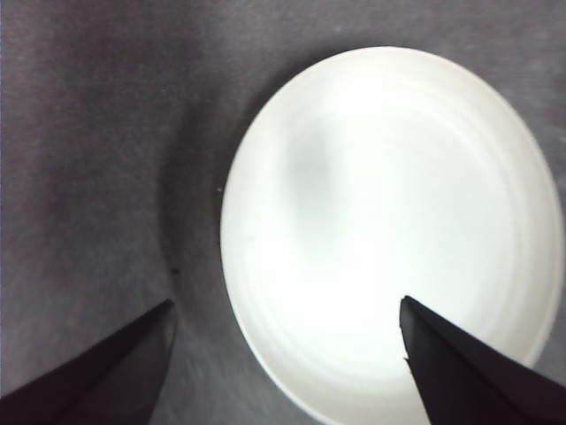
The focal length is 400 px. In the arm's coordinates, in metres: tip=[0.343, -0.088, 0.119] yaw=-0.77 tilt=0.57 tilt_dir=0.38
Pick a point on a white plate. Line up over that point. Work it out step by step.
White plate: at (389, 230)
Where the gripper would land: (251, 297)
Gap right in the image ≈ 0.083 m
Gap up in the image ≈ 0.036 m
Image right, in the arm's axes = (cos(yaw), sin(yaw)) = (cos(-0.77), sin(-0.77)) = (0.718, -0.696)
Image up, in the arm's axes = (-sin(yaw), cos(yaw)) = (0.696, 0.718)
Move = gap right × image right + gap up × image up = 0.083 × (0.718, -0.696) + 0.036 × (0.696, 0.718) = (0.085, -0.032) m
Goal = tip + move = (0.343, -0.088) + (0.085, -0.032) = (0.428, -0.120) m
Length of the move = √(0.085² + (-0.032)²) = 0.091 m
Lined up before moving (within 0.02 m)? 0.091 ≥ 0.02, so no
